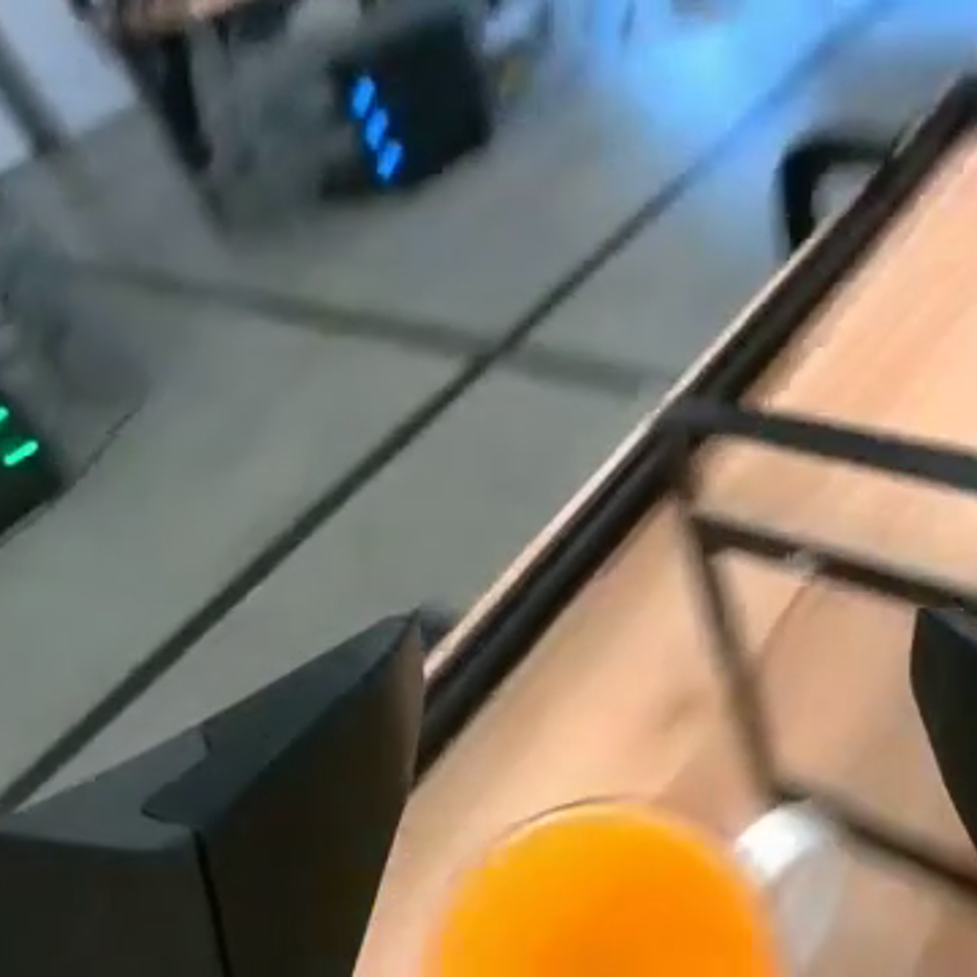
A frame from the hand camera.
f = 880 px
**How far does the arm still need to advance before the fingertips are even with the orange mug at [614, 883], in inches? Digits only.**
3.0

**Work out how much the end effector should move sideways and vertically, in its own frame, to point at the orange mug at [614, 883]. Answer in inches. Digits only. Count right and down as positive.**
[-0.1, 4.3]

